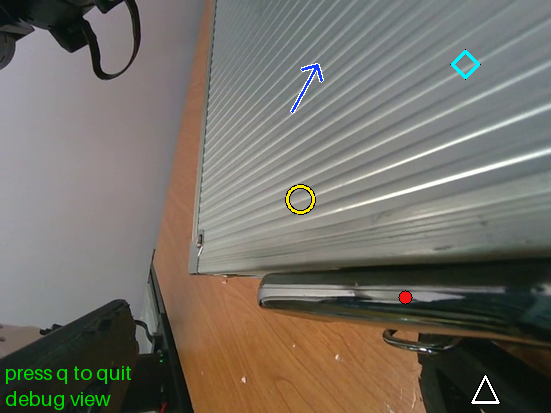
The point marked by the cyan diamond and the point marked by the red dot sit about 3.7 cm from each other.
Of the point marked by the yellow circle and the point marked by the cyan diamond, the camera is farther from the point marked by the yellow circle.
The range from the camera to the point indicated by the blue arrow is 8.4 cm.
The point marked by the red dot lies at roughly 5.7 cm from the camera.
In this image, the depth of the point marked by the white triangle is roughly 6.6 cm.
